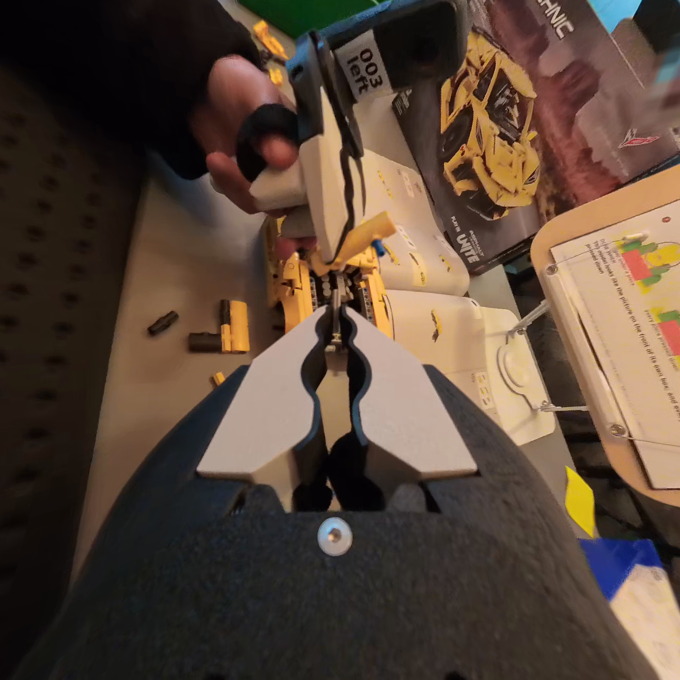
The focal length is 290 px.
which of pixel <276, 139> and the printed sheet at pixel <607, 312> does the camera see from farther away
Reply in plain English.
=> I think the printed sheet at pixel <607, 312>.
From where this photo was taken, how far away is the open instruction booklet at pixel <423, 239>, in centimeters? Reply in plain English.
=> Close to 44.4 centimetres.
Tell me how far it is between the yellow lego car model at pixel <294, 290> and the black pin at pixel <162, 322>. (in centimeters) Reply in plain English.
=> 10.7 centimetres
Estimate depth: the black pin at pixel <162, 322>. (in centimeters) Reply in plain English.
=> Its depth is about 22.4 centimetres.
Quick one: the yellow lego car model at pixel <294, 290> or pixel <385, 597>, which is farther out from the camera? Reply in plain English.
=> I'd go with the yellow lego car model at pixel <294, 290>.
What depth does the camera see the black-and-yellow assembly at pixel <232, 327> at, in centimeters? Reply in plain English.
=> It's about 25.4 centimetres away.
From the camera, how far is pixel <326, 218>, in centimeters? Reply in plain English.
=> Looks like 14.8 centimetres.
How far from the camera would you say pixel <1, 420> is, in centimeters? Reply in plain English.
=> It's 15.4 centimetres away.
